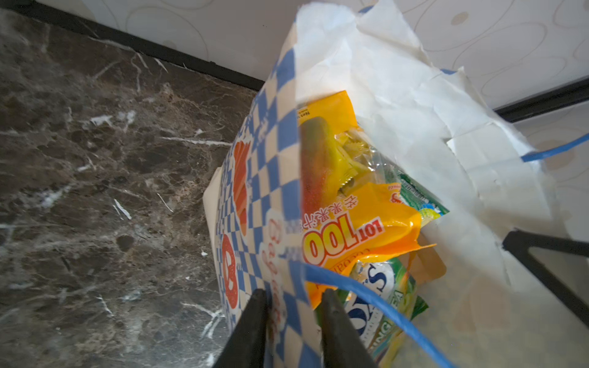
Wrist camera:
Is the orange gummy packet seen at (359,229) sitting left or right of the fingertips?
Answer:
right
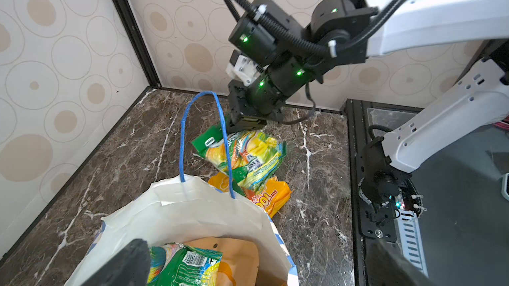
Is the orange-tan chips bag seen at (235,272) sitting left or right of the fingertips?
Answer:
left
